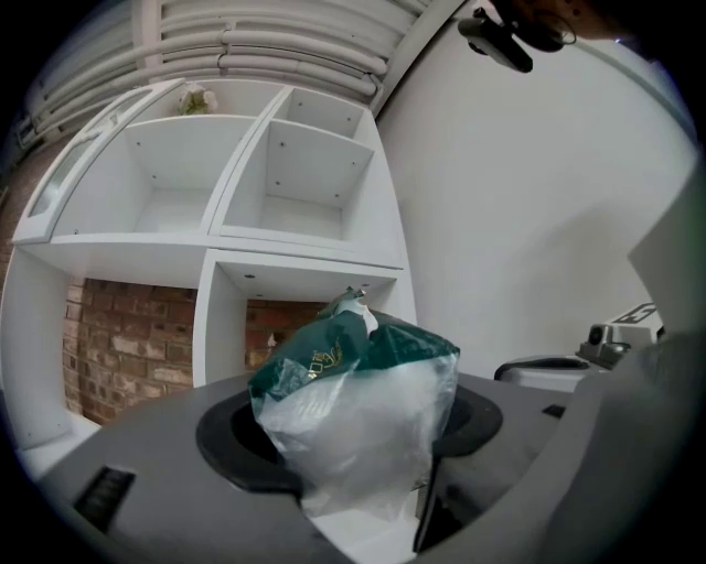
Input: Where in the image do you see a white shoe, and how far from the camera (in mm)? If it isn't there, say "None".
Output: None
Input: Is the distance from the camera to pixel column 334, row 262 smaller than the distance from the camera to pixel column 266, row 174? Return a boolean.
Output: True
